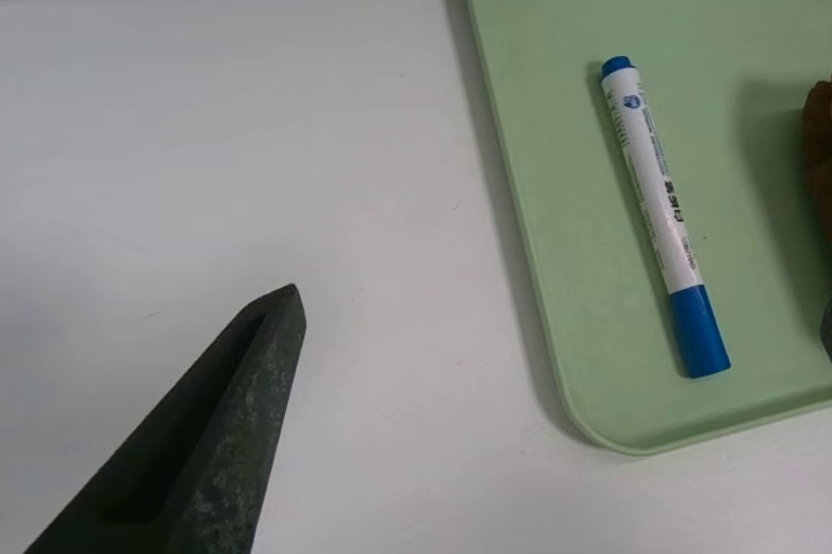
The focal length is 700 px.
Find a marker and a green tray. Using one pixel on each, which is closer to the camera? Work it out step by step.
Marker: at (698, 331), depth ≈ 29.4 cm
Green tray: at (727, 12), depth ≈ 34.1 cm
Comparison: 29.4 < 34.1
Answer: marker
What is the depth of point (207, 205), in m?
0.267
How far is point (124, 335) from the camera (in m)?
0.253
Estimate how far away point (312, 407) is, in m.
0.265
